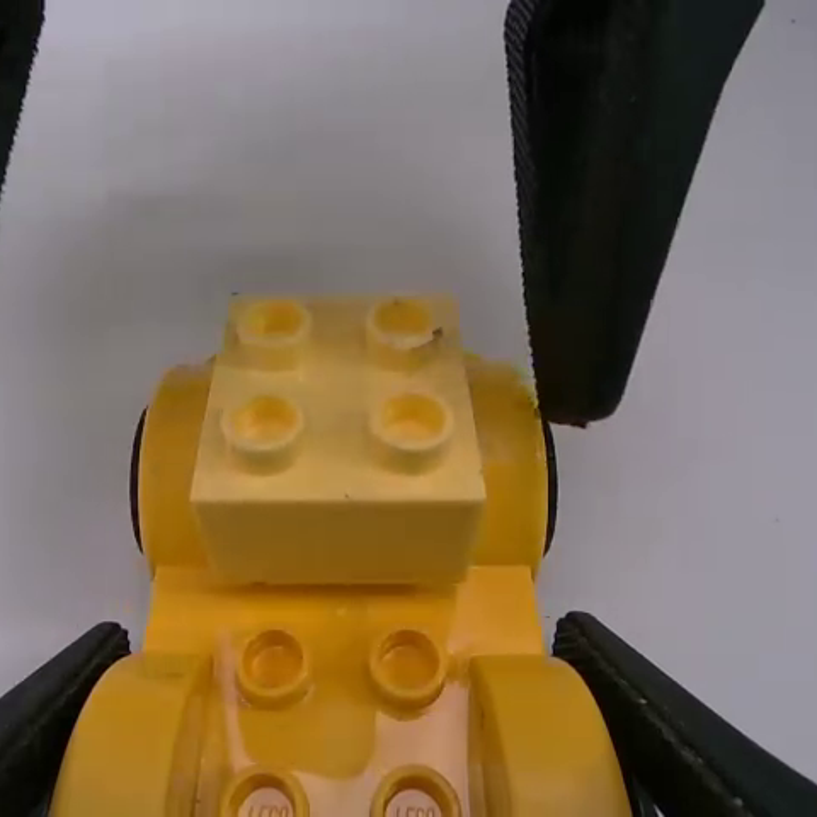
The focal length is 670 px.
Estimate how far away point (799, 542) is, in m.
0.12
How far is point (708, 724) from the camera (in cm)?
6.1
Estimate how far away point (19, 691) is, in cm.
7.1
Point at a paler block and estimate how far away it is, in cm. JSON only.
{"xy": [337, 537], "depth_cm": 7.8}
